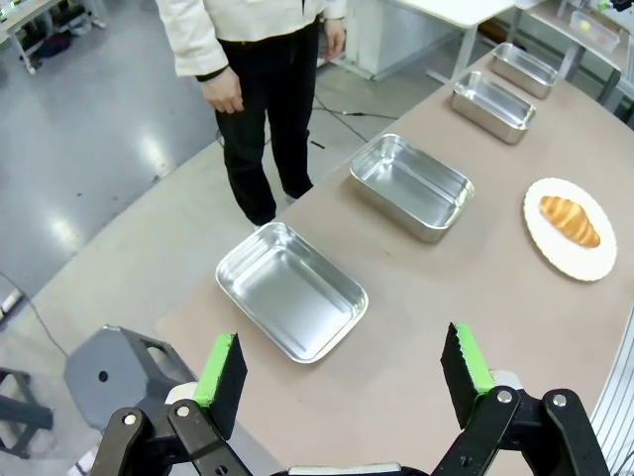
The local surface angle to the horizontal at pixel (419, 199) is 2 degrees.
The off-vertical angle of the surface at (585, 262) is 86 degrees.
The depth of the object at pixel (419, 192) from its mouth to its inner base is 5 centimetres.
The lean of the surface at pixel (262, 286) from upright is 88 degrees.
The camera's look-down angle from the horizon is 59 degrees.
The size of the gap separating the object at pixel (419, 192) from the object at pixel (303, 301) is 12 centimetres.
